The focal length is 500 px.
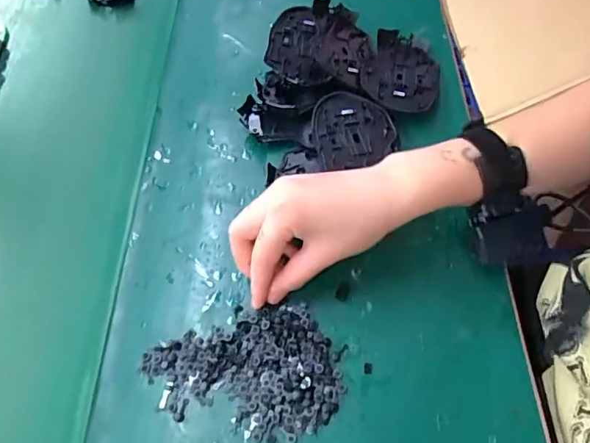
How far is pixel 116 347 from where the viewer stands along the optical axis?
0.39 m

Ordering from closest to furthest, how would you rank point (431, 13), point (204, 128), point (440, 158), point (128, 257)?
point (440, 158) → point (128, 257) → point (204, 128) → point (431, 13)

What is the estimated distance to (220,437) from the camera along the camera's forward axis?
1.146 ft

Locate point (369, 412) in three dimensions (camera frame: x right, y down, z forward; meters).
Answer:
(0.052, 0.127, 0.343)

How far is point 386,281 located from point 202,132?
22.2cm

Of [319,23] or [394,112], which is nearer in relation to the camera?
[394,112]

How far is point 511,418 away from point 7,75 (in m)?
0.58

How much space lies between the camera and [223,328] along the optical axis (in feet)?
1.26

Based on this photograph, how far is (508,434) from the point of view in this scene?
32.5 centimetres

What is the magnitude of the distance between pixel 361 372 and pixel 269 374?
63mm

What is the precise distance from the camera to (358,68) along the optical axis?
0.48 metres

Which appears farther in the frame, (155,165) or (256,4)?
(256,4)

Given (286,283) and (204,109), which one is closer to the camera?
(286,283)

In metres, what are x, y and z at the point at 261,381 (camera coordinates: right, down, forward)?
(-0.020, 0.108, 0.359)

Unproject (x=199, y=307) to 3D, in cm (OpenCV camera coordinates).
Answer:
(-6.8, 6.2, 39.4)

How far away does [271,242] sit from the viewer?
0.35 m

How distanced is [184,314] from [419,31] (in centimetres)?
36.5

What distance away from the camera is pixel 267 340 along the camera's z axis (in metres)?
0.37

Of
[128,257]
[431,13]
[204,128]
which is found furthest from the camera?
[431,13]

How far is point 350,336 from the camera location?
371 millimetres

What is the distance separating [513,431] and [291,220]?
20.3 cm

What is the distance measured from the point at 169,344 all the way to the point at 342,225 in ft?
0.49

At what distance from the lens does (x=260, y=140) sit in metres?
0.46
